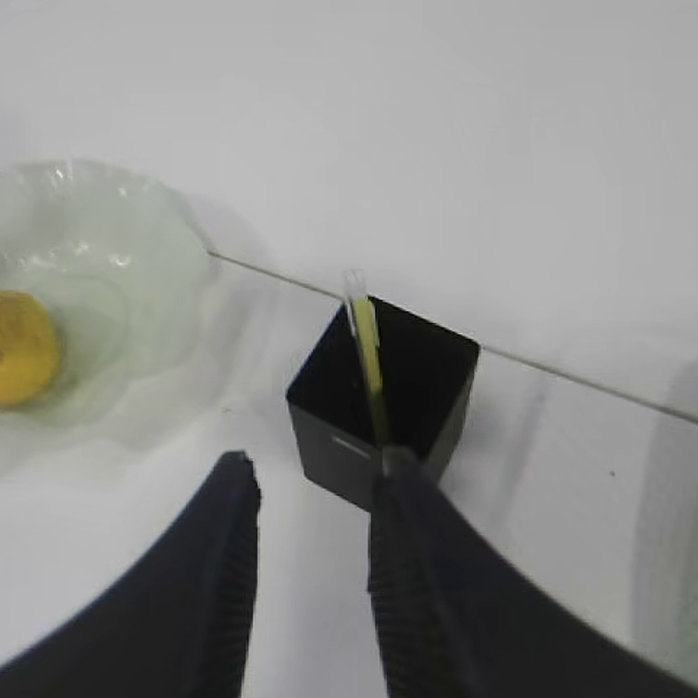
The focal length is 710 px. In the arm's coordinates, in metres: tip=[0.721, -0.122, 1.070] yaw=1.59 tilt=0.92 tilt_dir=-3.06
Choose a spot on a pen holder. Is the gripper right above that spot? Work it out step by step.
Pen holder: pixel (394, 415)
Spot straight below the gripper: (349, 630)
Gap right in the image ≈ 0.033 m
Gap up in the image ≈ 0.117 m
Image right, in the arm's axes = (cos(yaw), sin(yaw)) = (cos(1.59), sin(1.59)) = (-0.019, 1.000)
Image up, in the arm's axes = (-sin(yaw), cos(yaw)) = (-1.000, -0.019)
Move = gap right × image right + gap up × image up = 0.033 × (-0.019, 1.000) + 0.117 × (-1.000, -0.019) = (-0.118, 0.031) m
Goal = tip + move = (0.721, -0.122) + (-0.118, 0.031) = (0.603, -0.091) m
Distance to move = √((-0.118)² + 0.031²) = 0.122 m
Lined up (within 0.02 m)? 0.122 ≥ 0.02, so no
